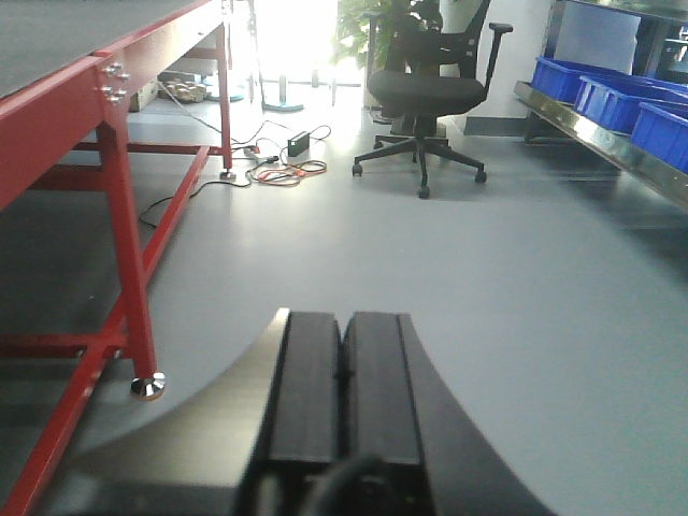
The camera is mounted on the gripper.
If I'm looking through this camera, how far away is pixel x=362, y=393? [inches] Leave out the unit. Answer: 3.7
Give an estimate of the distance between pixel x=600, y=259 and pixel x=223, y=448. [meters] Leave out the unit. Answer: 2.110
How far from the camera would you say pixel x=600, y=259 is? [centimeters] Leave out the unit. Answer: 193.9
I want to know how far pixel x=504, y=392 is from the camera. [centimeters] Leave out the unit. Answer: 133.0
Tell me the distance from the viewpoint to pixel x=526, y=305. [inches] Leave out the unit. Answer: 65.5
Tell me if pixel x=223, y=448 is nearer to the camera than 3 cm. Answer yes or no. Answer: no
